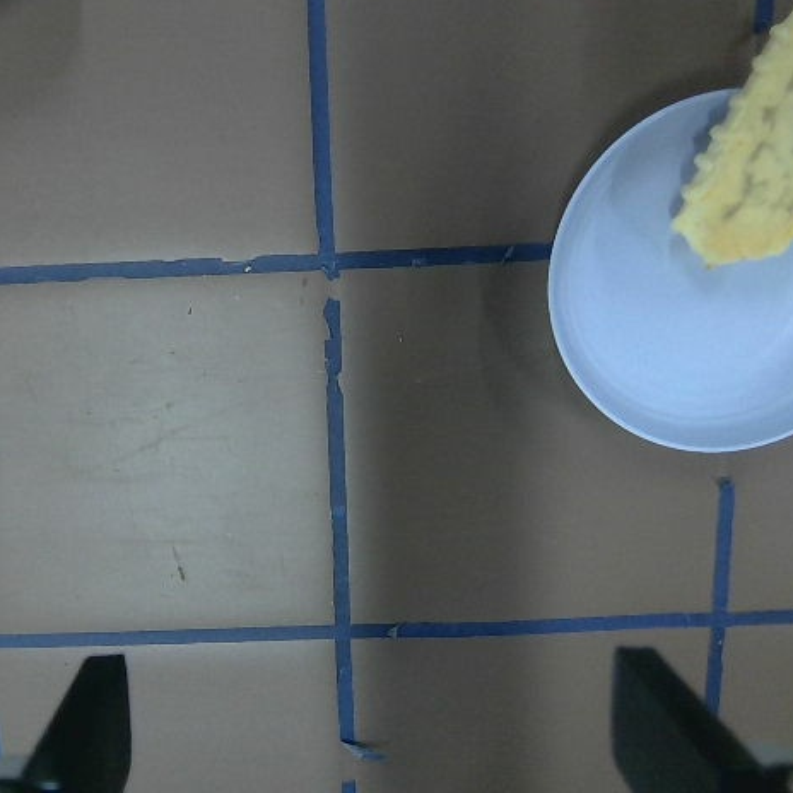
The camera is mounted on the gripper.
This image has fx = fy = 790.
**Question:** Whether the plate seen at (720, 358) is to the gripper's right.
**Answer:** yes

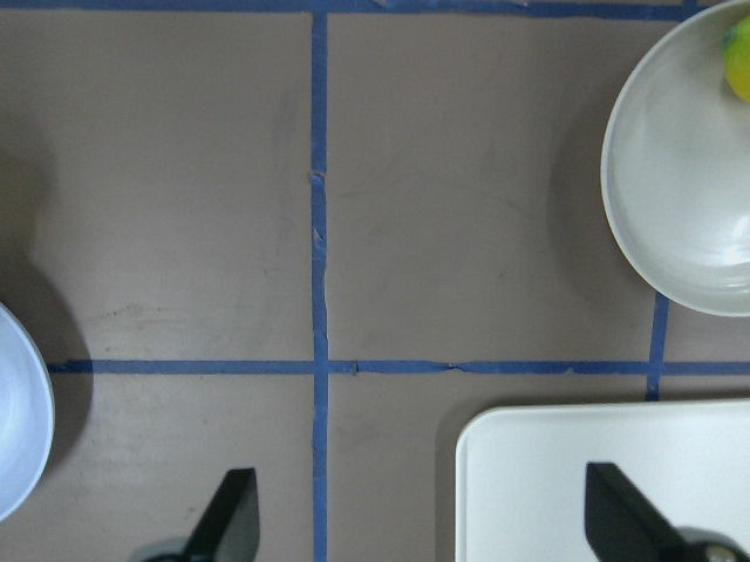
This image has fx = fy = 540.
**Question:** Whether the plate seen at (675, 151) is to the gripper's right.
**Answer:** yes

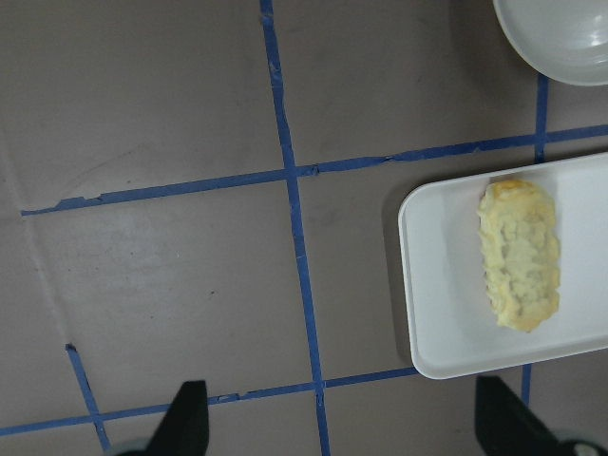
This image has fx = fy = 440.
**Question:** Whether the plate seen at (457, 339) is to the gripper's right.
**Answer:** yes

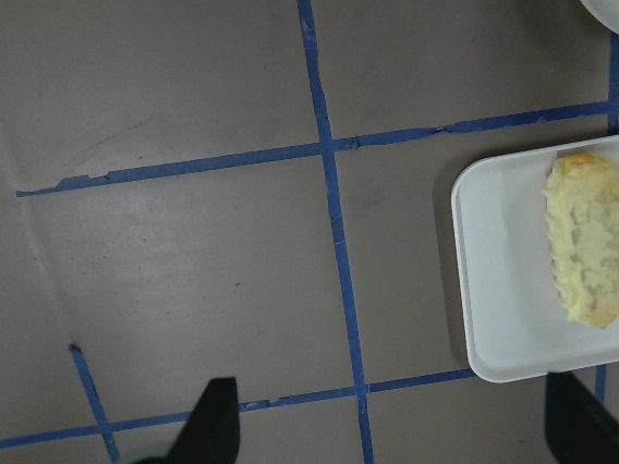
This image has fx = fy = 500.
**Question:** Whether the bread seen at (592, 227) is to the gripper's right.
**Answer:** yes

